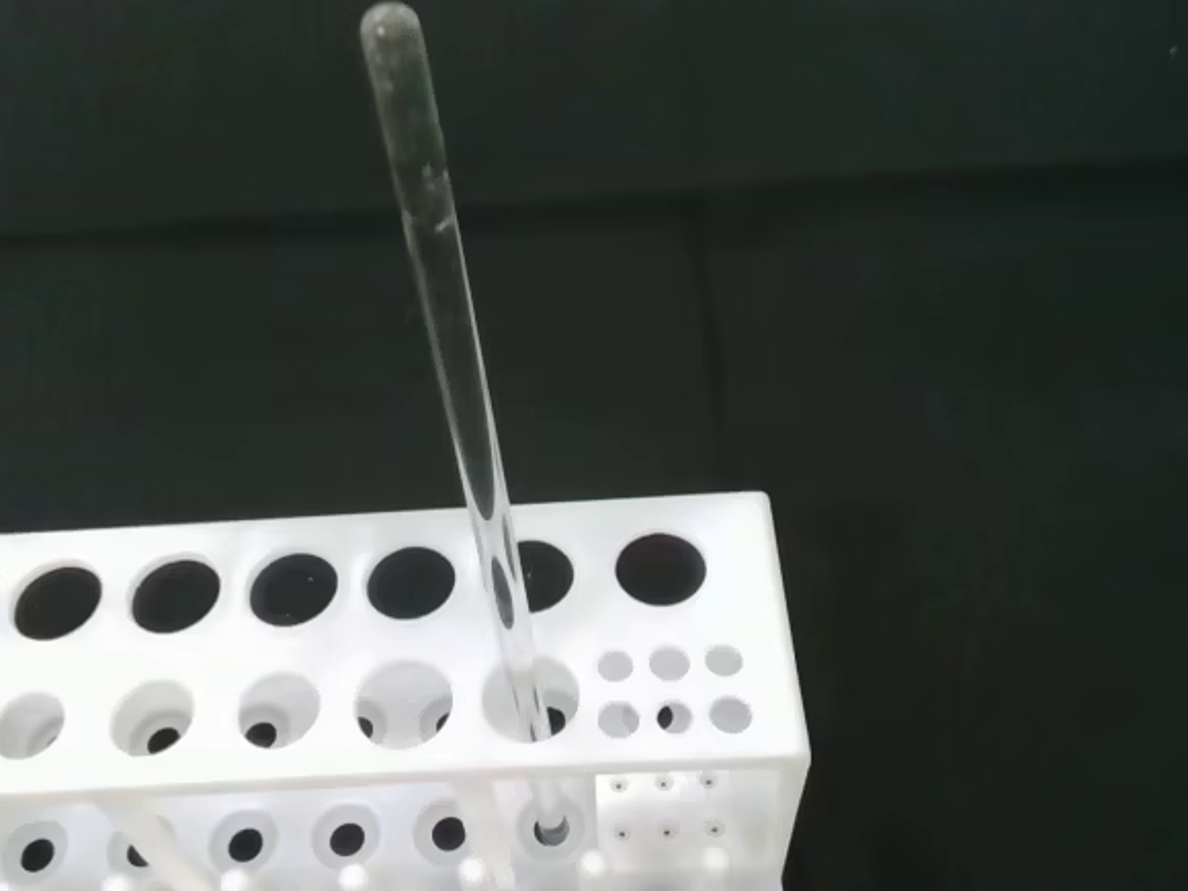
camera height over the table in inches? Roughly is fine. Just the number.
13
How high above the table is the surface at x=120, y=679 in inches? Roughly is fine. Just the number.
3
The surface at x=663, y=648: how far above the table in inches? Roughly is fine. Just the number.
3
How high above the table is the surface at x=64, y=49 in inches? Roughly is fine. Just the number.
0
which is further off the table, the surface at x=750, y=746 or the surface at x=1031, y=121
surface at x=750, y=746
